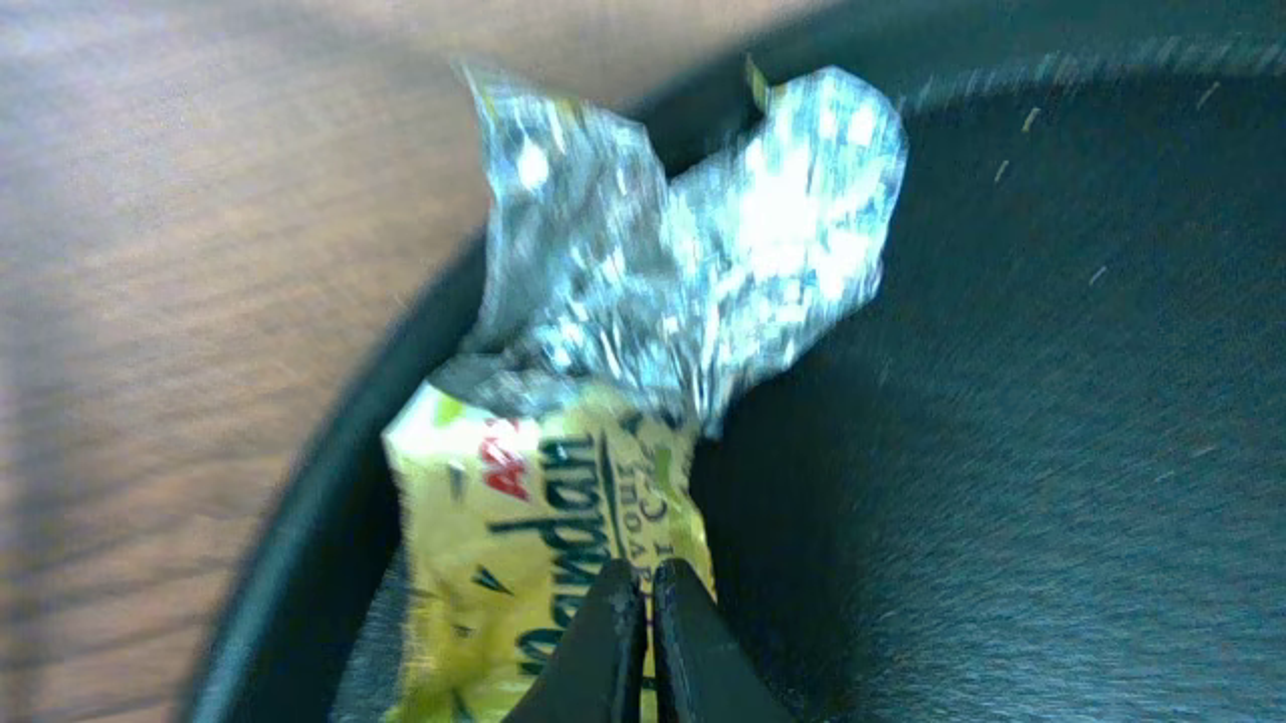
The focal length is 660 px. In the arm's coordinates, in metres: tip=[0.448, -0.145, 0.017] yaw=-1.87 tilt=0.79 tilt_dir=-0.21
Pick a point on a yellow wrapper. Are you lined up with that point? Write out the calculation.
Yellow wrapper: at (547, 495)
Going straight down, the gripper lands at: (653, 592)
Offset right in the picture: about -0.015 m
Offset up in the picture: about 0.014 m
Picture right, in the arm's axes = (cos(yaw), sin(yaw)) = (cos(-1.87), sin(-1.87)) = (-0.295, -0.956)
Picture up, in the arm's axes = (-sin(yaw), cos(yaw)) = (0.956, -0.295)
Move = offset right * picture right + offset up * picture up = -0.015 * (-0.295, -0.956) + 0.014 * (0.956, -0.295) = (0.018, 0.010) m
Goal = tip + move = (0.448, -0.145) + (0.018, 0.010) = (0.466, -0.135) m
Distance to move = sqrt(0.018^2 + 0.010^2) = 0.021 m
Lined up (within 0.02 m)? 0.021 >= 0.02, so no
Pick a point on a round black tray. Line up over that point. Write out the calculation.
Round black tray: at (989, 491)
Going straight down, the gripper lands at: (653, 592)
Offset right in the picture: about 0.059 m
Offset up in the picture: about 0.017 m
Picture right, in the arm's axes = (cos(yaw), sin(yaw)) = (cos(-1.87), sin(-1.87)) = (-0.295, -0.956)
Picture up, in the arm's axes = (-sin(yaw), cos(yaw)) = (0.956, -0.295)
Move = offset right * picture right + offset up * picture up = 0.059 * (-0.295, -0.956) + 0.017 * (0.956, -0.295) = (-0.001, -0.061) m
Goal = tip + move = (0.448, -0.145) + (-0.001, -0.061) = (0.447, -0.206) m
Distance to move = sqrt((-0.001)^2 + (-0.061)^2) = 0.061 m
Lined up before moving (within 0.02 m)? 0.061 >= 0.02, so no
